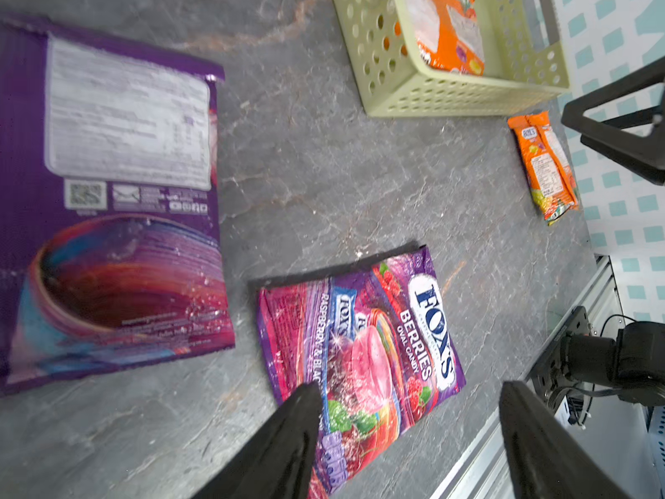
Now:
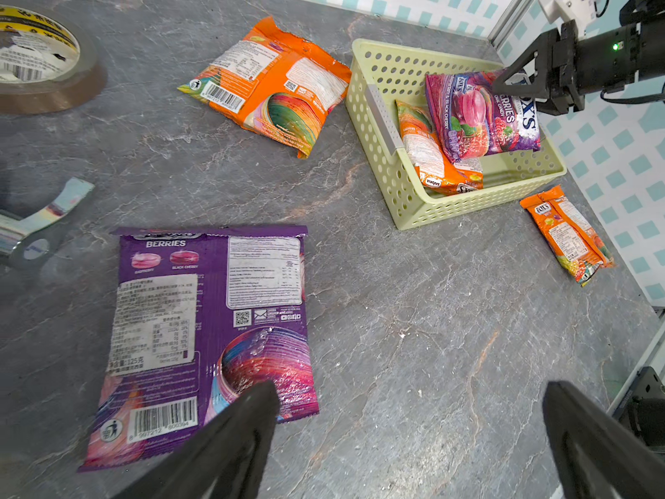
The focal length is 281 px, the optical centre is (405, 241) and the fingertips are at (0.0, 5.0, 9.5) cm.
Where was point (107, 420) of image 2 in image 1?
out of view
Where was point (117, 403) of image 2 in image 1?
out of view
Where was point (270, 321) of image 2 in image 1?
[148, 209]
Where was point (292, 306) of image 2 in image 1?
[192, 190]
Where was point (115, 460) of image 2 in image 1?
out of view
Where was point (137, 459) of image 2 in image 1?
out of view
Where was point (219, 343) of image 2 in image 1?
[32, 230]
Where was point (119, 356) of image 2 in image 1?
out of view
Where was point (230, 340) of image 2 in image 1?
[59, 228]
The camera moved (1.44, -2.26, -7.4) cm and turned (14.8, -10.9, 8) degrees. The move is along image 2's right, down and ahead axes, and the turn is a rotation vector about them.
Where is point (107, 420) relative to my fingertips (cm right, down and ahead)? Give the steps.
In image 1: out of view, so can't triangulate
Estimated depth: about 17.7 cm
Right of the camera: about -18.8 cm
Down from the camera: about 10.6 cm
From the fingertips = (right, down, depth) - fingertips = (-18.8, 10.6, 17.7) - (0.0, 5.0, 9.5) = (-18.8, 5.6, 8.2) cm
Would the fingertips close on that exact spot? no
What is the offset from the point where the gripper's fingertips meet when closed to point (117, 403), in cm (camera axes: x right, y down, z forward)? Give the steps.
In image 1: out of view, so can't triangulate
Estimated depth: about 17.9 cm
Right of the camera: about -18.4 cm
Down from the camera: about 9.7 cm
From the fingertips = (right, down, depth) - fingertips = (-18.4, 9.7, 17.9) - (0.0, 5.0, 9.5) = (-18.4, 4.7, 8.4) cm
Would the fingertips close on that exact spot? no
